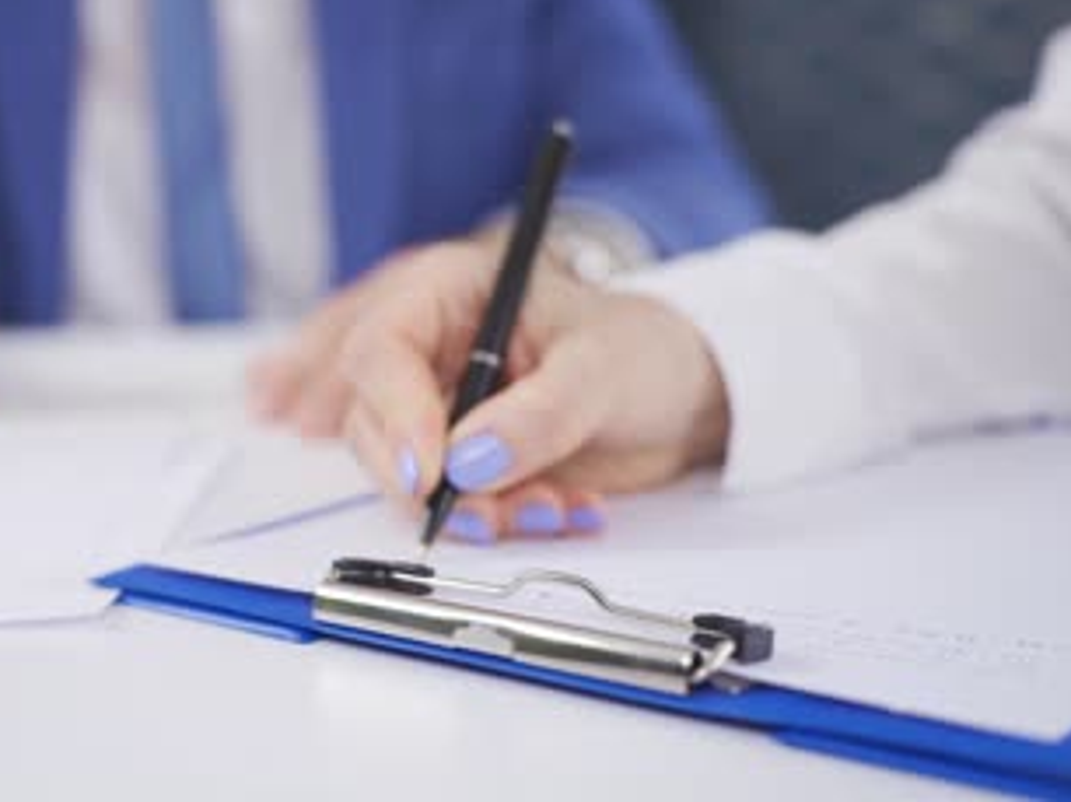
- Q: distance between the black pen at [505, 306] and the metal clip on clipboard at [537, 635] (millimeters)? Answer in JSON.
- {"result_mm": 157}
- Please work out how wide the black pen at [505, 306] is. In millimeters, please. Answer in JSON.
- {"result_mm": 8}
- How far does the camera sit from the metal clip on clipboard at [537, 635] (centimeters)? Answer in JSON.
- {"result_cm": 54.0}
